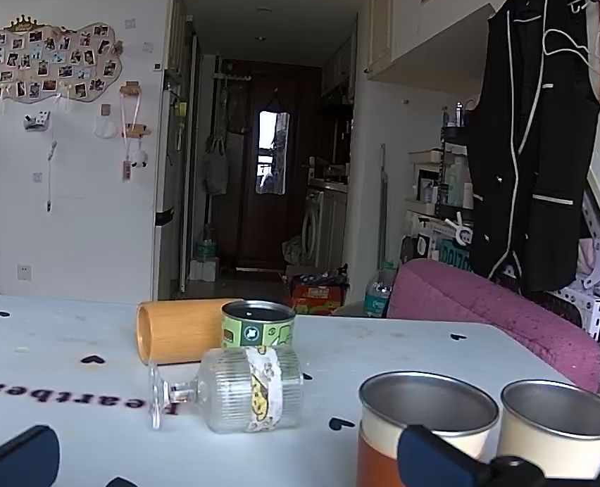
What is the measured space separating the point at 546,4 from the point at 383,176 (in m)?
1.750

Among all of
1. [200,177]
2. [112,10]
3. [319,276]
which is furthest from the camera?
[200,177]

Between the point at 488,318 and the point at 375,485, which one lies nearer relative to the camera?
the point at 375,485

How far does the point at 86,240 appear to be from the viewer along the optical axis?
2692 mm

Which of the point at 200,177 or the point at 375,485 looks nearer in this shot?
the point at 375,485

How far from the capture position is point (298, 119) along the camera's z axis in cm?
484.7

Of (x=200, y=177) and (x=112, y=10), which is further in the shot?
(x=200, y=177)

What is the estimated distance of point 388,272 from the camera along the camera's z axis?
2492mm

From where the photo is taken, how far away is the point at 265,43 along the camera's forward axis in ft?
13.101

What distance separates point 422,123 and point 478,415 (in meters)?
2.562

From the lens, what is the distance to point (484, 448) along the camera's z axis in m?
0.442

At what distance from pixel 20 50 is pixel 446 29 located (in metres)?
2.235

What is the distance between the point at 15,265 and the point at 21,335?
7.851 feet

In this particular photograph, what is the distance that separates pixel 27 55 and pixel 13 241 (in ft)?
3.489

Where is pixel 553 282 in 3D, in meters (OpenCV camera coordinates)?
(0.495, 0.064, 0.936)

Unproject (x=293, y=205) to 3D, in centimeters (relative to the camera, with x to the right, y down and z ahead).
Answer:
(-5.9, -35.9, 491.6)

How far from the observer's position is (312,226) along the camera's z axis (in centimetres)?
433.0

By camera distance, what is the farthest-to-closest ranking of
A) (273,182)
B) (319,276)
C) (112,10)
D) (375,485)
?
(273,182), (319,276), (112,10), (375,485)

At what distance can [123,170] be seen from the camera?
2.659m

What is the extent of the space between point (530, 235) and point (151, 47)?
2270mm

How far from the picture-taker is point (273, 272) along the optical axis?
15.760 feet

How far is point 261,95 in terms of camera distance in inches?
187.14

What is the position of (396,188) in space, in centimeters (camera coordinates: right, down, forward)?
(50.0, -29.0, 269.3)
